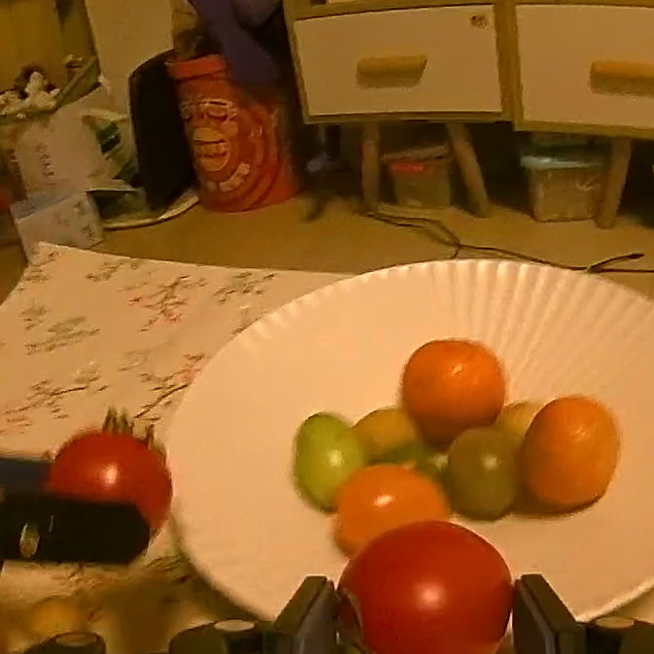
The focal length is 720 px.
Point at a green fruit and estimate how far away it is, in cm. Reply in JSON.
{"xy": [328, 452], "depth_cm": 25.3}
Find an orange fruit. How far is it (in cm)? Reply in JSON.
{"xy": [453, 382], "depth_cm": 27.4}
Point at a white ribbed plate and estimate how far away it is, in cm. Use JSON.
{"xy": [561, 333], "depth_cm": 31.2}
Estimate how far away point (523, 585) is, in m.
0.134
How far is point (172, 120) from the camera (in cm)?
136.8
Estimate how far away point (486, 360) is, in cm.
27.8
